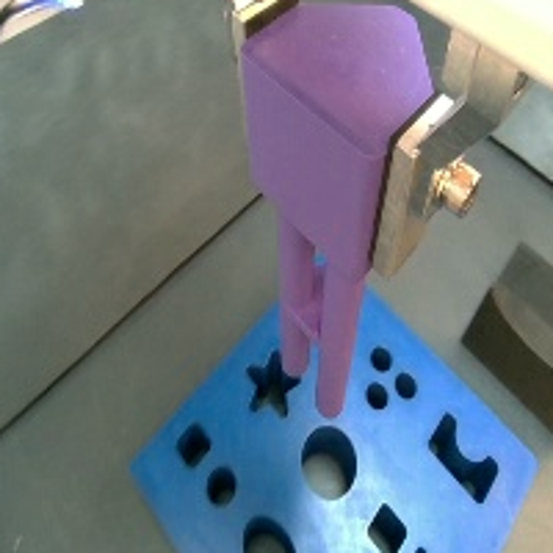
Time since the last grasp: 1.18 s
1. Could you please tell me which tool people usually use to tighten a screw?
A screwdriver.
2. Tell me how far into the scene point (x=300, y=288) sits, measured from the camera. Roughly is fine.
20 cm from the camera.
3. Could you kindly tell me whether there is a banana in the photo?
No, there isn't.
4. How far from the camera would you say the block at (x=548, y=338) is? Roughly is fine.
Approximately 44 cm.
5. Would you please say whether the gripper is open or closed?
Closed around a purple object.
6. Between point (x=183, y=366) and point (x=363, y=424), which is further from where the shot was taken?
Looks like point (x=183, y=366).
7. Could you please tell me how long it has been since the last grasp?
It has been 1.18 s since the last grasp.
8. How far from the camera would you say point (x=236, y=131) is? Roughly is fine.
About 49 cm.
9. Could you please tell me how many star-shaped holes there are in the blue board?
There is one star-shaped hole.
